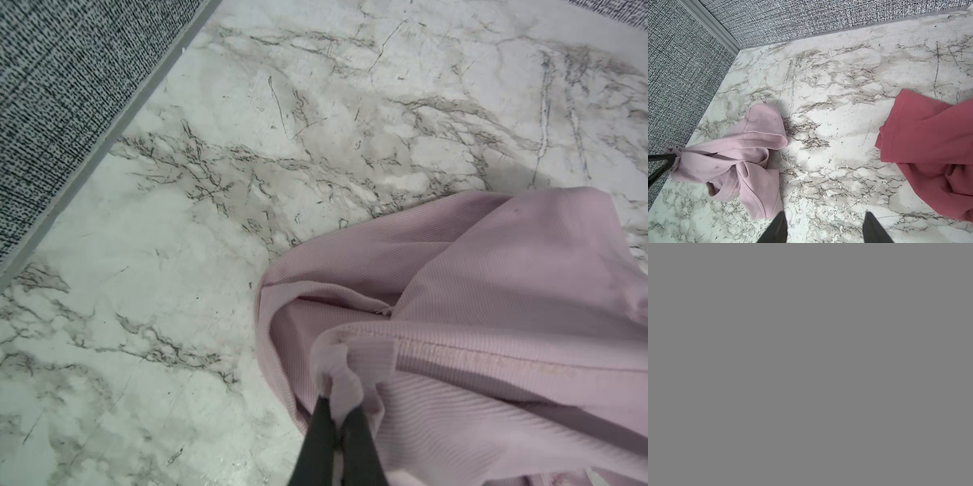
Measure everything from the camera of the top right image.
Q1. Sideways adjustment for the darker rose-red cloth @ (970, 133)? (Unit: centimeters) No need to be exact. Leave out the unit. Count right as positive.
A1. 18

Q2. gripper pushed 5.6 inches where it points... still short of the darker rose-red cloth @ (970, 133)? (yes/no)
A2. No

